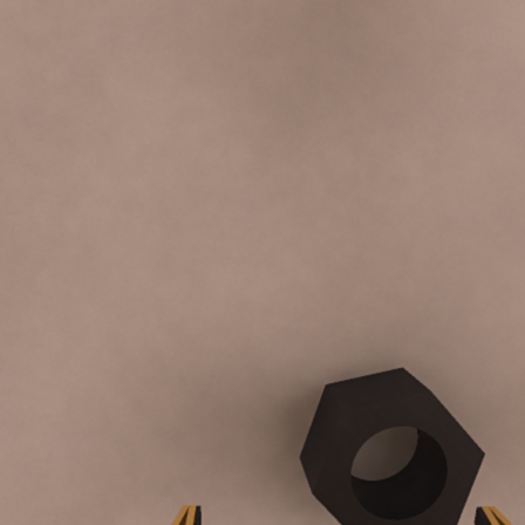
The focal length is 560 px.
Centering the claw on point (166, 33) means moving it 41 mm to the left and 104 mm up.
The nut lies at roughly 150 mm from the camera.
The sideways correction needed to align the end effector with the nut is 21 mm to the right.
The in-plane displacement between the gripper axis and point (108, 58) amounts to 56 mm to the left and 98 mm up.
